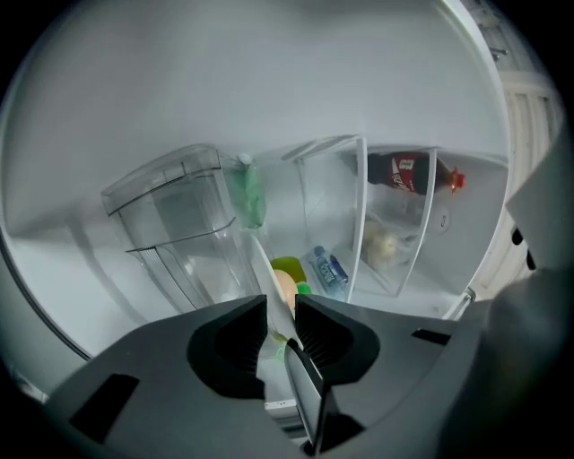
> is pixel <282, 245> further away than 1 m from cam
No
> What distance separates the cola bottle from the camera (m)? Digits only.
0.252
